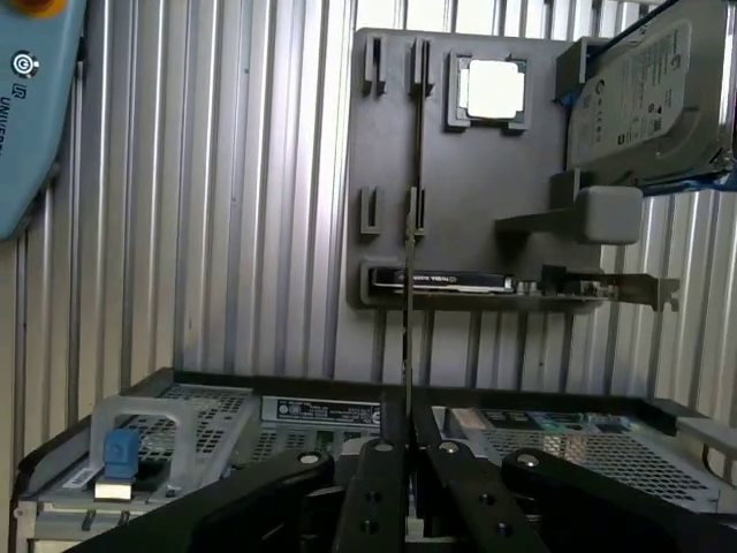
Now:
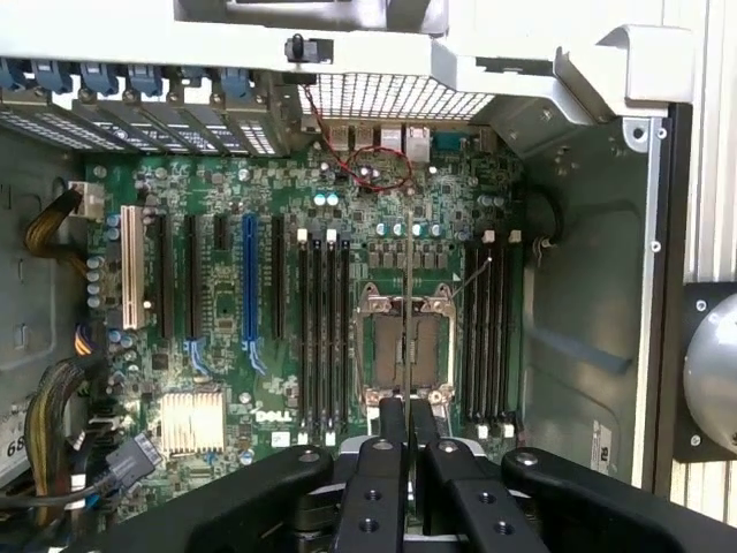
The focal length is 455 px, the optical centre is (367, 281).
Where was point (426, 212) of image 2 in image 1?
hidden
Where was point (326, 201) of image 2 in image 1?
hidden
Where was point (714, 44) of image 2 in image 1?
out of view
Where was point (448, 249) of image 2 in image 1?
hidden
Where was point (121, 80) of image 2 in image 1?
hidden
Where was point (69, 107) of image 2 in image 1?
hidden
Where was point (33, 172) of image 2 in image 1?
hidden
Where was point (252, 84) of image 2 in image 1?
hidden
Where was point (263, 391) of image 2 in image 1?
out of view
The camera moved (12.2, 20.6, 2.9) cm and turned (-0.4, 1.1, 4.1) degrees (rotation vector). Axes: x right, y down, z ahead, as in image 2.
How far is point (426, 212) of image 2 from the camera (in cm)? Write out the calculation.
In image 1: hidden, so can't triangulate
Depth by eye ≈ 34.3 cm
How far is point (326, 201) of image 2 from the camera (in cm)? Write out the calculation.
In image 1: hidden, so can't triangulate
Depth by eye ≈ 33.4 cm
